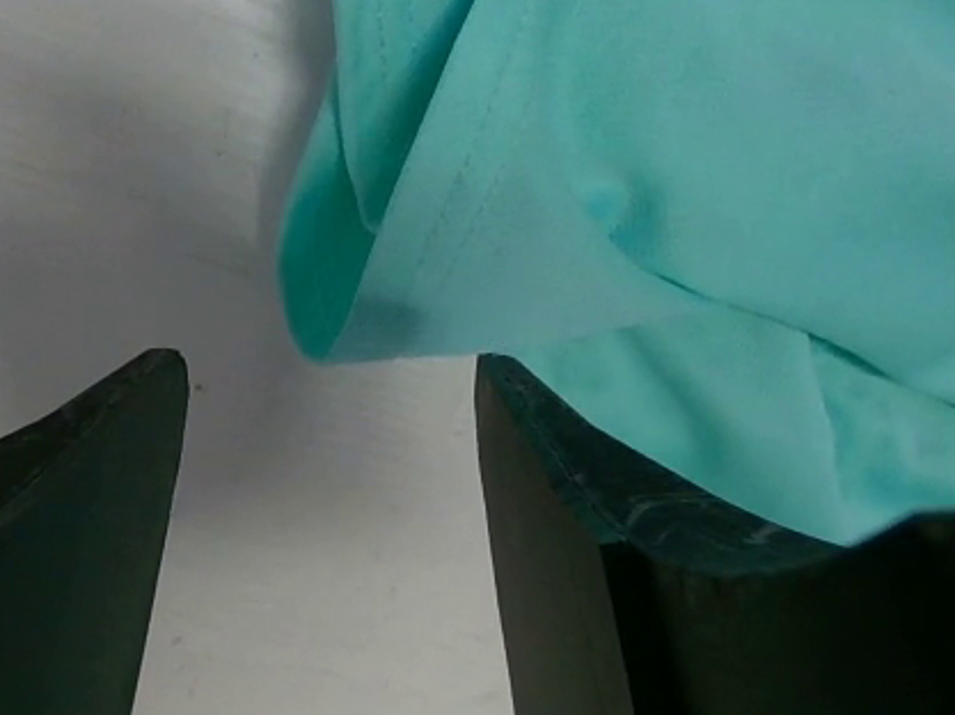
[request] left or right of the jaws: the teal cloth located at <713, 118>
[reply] Right
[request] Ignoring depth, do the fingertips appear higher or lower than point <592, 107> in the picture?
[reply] Lower
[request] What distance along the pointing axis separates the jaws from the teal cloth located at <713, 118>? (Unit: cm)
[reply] 5.6 centimetres
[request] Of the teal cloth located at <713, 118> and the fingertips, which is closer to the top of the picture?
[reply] The teal cloth located at <713, 118>
